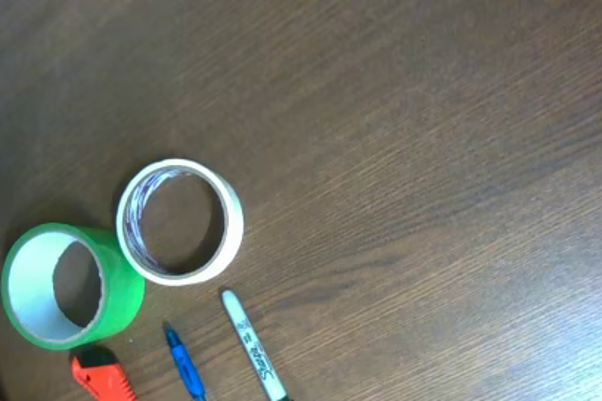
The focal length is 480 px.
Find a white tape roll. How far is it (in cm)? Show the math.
Position in the image: (171, 168)
Edges: (117, 222), (242, 222)
Size in the image = 242 - 117 = 125 px
Physical size ~ 9.3 cm
Distance = focal length * physical size / size in the image = 480 * 9.3 / 125 = 35.7 cm
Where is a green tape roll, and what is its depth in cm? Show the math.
Position in the image: (40, 322)
Edges: (2, 286), (143, 286)
Size in the image = 143 - 2 = 141 px
Physical size ~ 9.9 cm
Distance = focal length * physical size / size in the image = 480 * 9.9 / 141 = 33.7 cm
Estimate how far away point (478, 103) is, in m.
0.32
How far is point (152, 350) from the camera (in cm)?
37.2
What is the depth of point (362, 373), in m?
0.34
